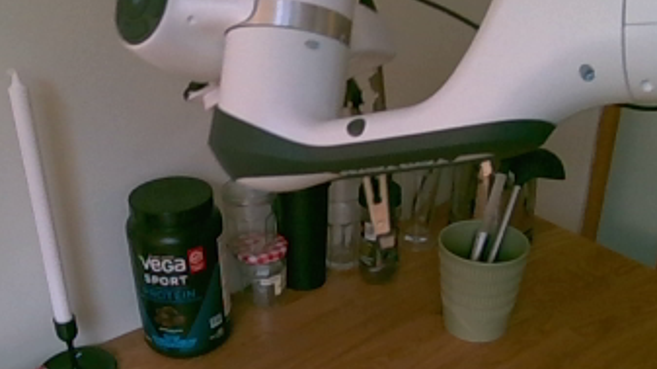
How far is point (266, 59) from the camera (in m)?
0.557
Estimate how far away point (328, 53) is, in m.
0.568
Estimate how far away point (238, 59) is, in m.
0.568
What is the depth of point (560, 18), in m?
0.436
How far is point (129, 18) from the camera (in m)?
0.587
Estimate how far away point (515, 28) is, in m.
0.454
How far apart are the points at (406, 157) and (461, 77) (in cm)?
6.4
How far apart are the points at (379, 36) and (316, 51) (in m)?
0.171
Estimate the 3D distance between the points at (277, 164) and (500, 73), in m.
0.171
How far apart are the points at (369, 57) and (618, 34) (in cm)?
30.7
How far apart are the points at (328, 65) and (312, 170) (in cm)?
8.0
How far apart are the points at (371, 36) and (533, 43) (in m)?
0.275
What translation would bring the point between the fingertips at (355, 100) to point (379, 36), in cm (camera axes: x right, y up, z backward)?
1.1, 2.7, 16.6
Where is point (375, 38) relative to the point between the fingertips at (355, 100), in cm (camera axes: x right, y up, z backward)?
0.7, 2.3, 17.2
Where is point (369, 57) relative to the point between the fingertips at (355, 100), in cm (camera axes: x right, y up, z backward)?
0.2, 0.5, 17.6
